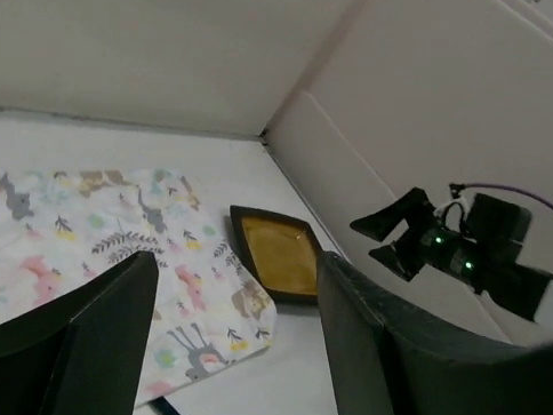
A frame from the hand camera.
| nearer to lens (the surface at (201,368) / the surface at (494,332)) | the surface at (201,368) |
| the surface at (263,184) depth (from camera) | 94.2 cm |
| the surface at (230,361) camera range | 57.7 cm |
